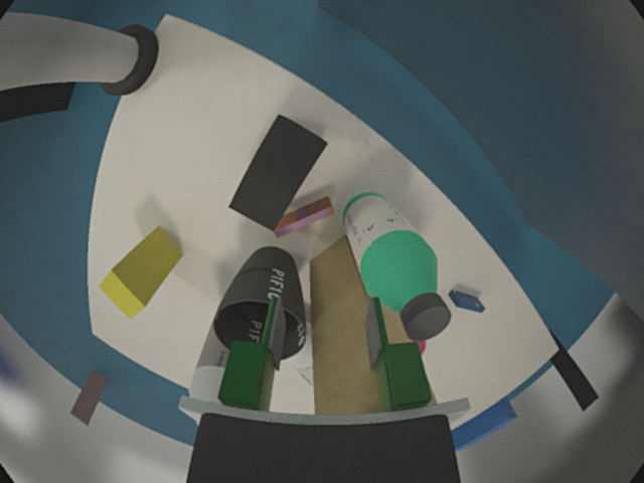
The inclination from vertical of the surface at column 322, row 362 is 0°.
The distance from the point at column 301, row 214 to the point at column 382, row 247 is 110 mm.
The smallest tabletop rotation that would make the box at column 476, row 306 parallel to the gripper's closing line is 22°.
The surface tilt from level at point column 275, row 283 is 86°.
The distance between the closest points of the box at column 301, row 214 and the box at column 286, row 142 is 13 mm.
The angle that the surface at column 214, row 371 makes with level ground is 90°.
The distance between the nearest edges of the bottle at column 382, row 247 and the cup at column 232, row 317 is 62 mm.
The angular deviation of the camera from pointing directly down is 28°.
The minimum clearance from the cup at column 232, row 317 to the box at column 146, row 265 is 79 mm.
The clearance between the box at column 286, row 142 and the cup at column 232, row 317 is 45 mm.
